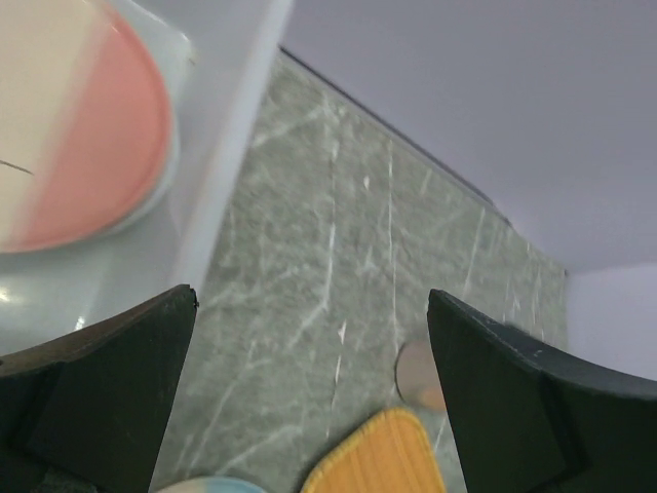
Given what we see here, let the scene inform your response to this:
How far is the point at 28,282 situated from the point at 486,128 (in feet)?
1.774

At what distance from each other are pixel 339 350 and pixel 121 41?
349 mm

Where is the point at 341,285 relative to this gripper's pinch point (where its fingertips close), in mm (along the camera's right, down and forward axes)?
(22, 24, 317)

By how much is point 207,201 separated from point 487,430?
0.666ft

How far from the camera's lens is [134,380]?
10.3 centimetres

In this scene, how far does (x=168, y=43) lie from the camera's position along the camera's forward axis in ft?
1.241

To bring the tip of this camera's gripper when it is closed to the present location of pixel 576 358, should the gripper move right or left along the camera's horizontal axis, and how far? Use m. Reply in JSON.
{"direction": "right", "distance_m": 0.058}

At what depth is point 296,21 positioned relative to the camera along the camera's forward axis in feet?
1.459

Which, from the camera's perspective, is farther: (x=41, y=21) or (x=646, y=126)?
(x=646, y=126)

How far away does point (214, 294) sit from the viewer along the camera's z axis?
0.369 m

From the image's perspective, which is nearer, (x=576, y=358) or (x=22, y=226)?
(x=576, y=358)

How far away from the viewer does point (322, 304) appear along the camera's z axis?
0.445m

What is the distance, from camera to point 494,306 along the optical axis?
667mm

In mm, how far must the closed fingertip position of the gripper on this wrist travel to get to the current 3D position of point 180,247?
122

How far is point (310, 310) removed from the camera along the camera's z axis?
0.433 meters

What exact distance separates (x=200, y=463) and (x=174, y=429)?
38 millimetres

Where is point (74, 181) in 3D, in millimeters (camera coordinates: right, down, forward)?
(-162, -43, 255)

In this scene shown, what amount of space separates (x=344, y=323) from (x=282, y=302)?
0.085 metres

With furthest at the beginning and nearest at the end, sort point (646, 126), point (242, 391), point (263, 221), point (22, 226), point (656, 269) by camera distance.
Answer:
point (656, 269) → point (646, 126) → point (263, 221) → point (242, 391) → point (22, 226)

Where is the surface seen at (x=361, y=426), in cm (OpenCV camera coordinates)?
(3.9, 19.8, 44.7)

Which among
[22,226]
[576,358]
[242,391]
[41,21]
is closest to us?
[576,358]

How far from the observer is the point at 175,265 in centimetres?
23.3

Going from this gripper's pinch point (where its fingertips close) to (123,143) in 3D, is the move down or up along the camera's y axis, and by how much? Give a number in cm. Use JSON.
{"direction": "up", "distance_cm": 9.1}

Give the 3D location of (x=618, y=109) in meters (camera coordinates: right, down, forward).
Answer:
(0.343, -0.164, 0.467)

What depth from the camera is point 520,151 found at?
1.894ft

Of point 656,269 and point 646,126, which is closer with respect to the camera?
point 646,126

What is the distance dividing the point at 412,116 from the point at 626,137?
271 mm
